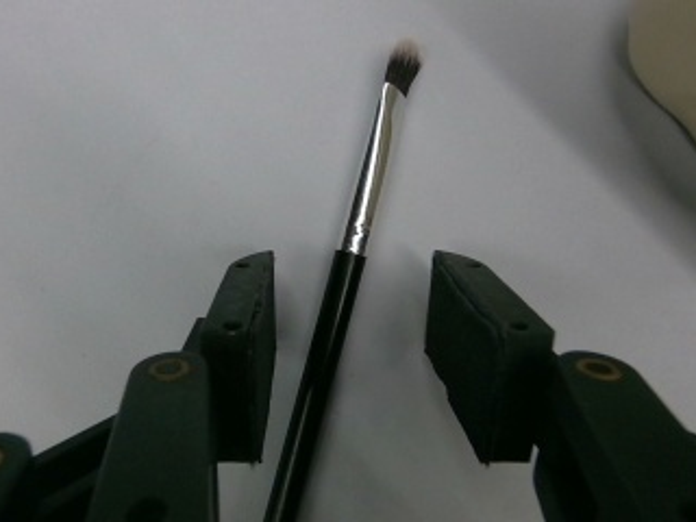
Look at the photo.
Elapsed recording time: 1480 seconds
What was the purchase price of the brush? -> The price of the brush cannot be determined from the photo.
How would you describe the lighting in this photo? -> The lighting is rather dim and soft, with faint shadows on the pale surface.
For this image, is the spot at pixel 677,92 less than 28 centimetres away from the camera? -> Yes
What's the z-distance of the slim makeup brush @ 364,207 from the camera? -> About 11.3 centimetres.
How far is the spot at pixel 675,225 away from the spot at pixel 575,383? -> approx 7.7 centimetres
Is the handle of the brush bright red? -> No, it is black.
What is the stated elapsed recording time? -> 1480 seconds
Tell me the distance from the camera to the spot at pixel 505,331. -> 7.1 centimetres.
